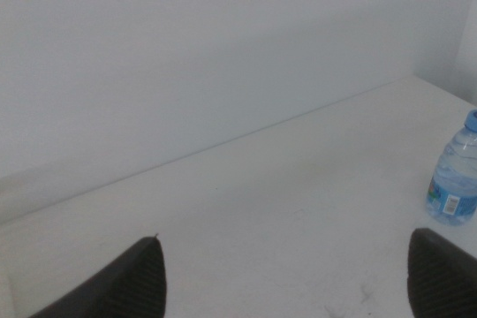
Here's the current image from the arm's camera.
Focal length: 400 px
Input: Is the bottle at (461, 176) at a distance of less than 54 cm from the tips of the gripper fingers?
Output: yes
